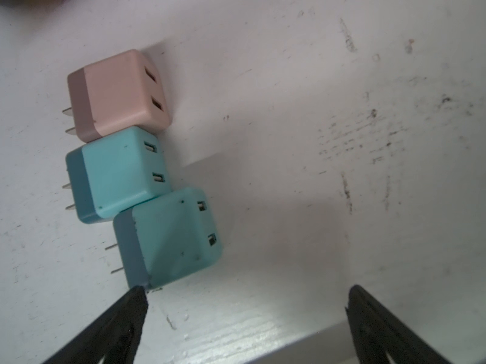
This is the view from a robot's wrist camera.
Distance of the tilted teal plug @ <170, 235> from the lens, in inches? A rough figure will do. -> about 4 inches
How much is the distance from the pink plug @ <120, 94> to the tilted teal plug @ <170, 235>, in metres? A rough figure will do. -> about 0.08 metres
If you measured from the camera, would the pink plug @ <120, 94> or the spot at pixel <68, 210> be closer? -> the pink plug @ <120, 94>
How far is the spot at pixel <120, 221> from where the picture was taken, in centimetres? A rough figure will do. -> about 11 centimetres
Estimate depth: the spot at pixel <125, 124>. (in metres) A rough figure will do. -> about 0.11 metres
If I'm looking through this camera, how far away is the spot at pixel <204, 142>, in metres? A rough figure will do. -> about 0.13 metres
